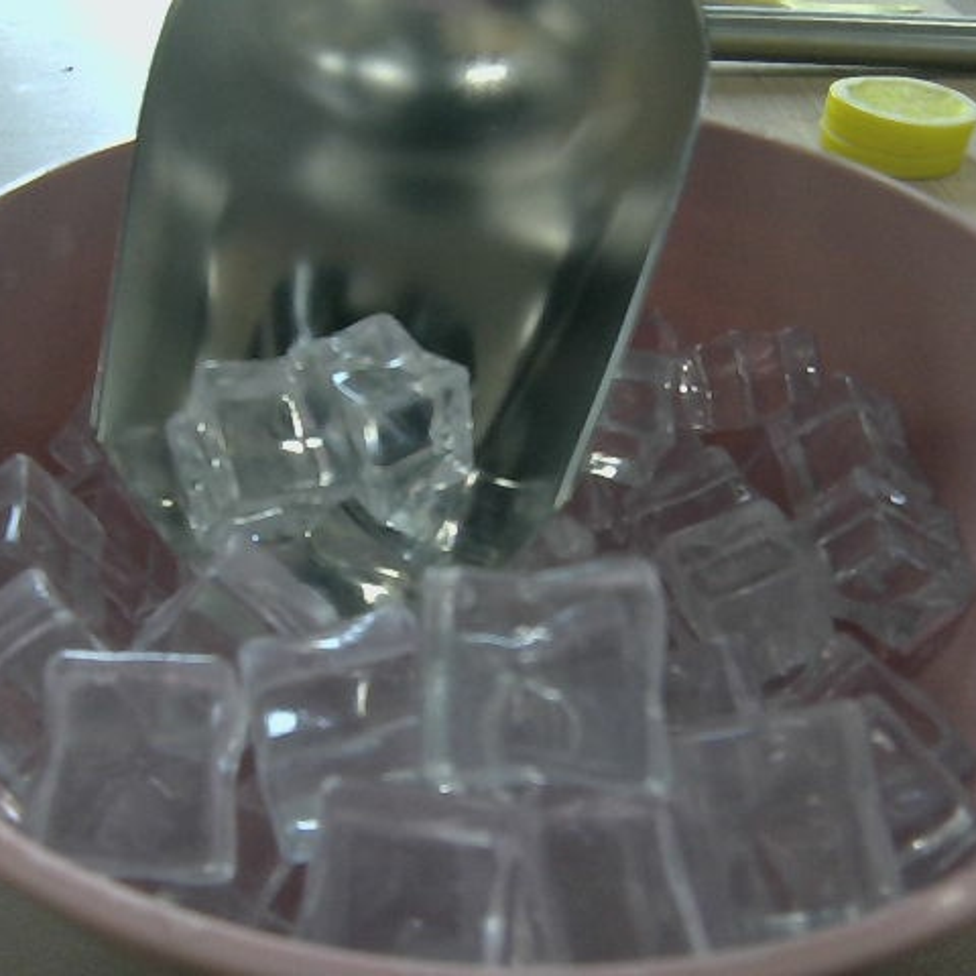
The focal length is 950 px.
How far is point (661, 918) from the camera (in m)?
0.098
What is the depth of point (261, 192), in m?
0.190
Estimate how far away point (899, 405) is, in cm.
19.3
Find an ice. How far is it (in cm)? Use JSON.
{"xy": [135, 794], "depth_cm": 11.2}
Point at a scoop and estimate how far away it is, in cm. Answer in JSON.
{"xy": [460, 167], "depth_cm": 18.8}
